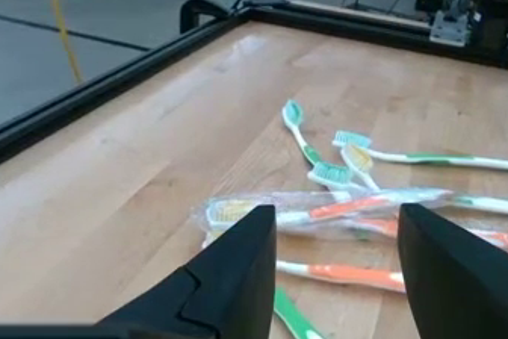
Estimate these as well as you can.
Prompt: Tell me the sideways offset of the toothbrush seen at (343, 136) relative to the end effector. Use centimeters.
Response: right 3.7

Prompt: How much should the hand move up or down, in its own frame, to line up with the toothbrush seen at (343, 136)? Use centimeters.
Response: down 9.3

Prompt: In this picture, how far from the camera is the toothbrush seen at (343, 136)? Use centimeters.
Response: 43.4

